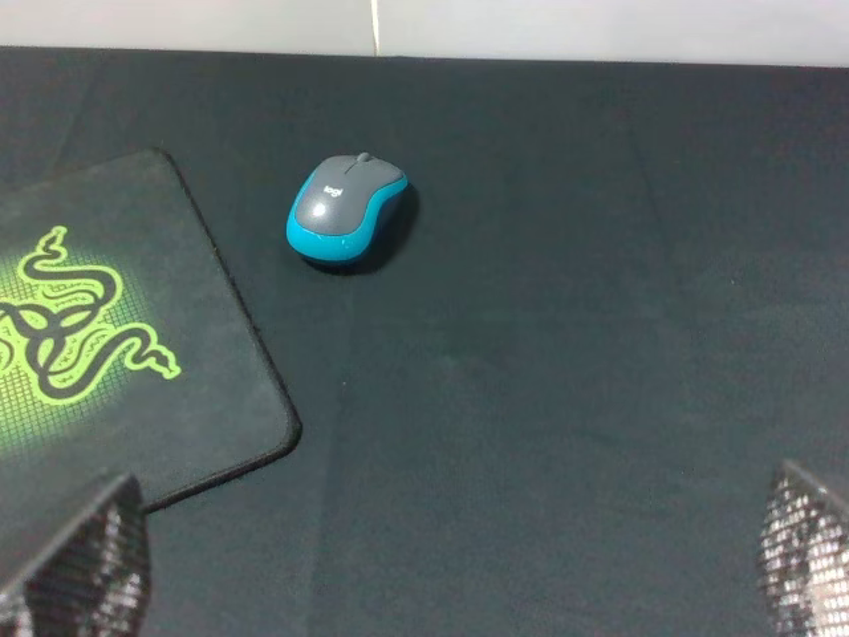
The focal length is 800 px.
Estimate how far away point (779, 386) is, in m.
0.439
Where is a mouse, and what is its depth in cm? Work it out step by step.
Location: (349, 195)
Opposite edges: (306, 182), (377, 229)
Span in pixels = √((377 − 306)² + (229 − 182)²) = 85 px
Real span ≈ 5.5 cm
Distance from the camera = focal length × real span ÷ span in pixels = 800 × 5.5 ÷ 85 = 51.8 cm
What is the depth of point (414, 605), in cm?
36.7
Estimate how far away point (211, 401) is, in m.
0.441
